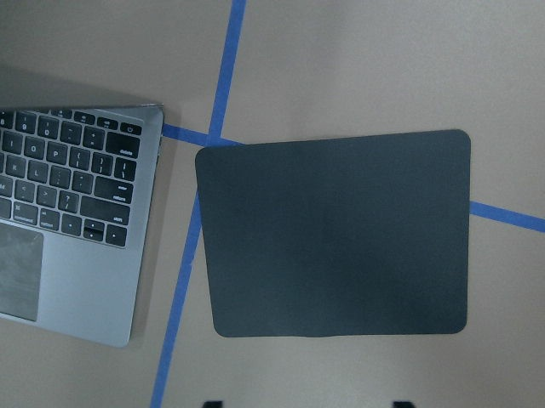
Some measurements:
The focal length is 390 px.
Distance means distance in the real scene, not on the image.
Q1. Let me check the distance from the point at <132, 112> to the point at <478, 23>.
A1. ~0.257 m

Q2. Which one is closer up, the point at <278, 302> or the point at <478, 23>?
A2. The point at <478, 23>

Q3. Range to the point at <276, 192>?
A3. ~0.310 m

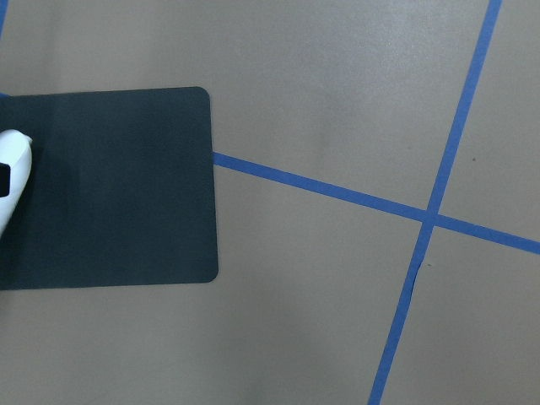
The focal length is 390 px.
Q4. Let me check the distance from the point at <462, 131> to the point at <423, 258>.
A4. ~0.112 m

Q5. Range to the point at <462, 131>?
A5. ~0.325 m

